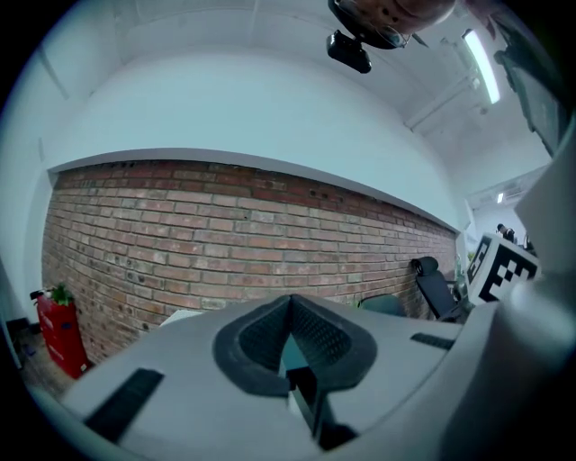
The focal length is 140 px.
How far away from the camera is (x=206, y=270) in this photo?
51.0cm

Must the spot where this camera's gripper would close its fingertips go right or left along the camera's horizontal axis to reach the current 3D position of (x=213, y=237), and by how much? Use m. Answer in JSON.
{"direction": "left", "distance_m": 0.331}

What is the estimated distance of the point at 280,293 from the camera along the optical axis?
0.581 m

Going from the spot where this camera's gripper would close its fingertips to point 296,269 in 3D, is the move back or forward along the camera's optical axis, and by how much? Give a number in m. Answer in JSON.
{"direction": "forward", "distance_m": 0.511}

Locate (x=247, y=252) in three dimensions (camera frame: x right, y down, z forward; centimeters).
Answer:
(-17.8, 9.8, 57.2)

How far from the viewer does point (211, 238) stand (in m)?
0.537

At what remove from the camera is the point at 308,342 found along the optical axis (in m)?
0.080

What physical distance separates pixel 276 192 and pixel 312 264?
1.308 feet

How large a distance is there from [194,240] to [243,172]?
0.394m

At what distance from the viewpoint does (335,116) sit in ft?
2.380

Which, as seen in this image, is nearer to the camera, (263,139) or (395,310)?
(263,139)

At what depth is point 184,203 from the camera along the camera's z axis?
0.522 m

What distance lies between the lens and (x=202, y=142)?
1.482 ft

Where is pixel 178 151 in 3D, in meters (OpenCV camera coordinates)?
(-0.475, -0.338, 0.441)

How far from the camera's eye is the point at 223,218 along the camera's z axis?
1.859ft

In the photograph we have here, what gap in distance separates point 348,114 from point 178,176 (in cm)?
118.0

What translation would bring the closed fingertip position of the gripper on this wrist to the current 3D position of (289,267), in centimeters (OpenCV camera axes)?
(-0.6, 12.1, 50.3)

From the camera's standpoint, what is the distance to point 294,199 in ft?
2.235

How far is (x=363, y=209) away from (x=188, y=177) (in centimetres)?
100.9

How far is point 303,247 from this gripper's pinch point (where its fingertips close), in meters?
0.546

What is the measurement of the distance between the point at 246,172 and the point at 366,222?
772 mm

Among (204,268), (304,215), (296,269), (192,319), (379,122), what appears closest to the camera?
(192,319)

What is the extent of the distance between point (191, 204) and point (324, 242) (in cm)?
66.9

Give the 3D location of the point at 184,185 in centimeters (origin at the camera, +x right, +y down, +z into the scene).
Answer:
(-49.6, -21.4, 53.2)

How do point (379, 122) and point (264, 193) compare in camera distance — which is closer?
point (264, 193)

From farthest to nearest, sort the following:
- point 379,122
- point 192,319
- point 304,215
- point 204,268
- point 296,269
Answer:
point 379,122
point 304,215
point 296,269
point 204,268
point 192,319

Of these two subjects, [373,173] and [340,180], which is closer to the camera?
[340,180]
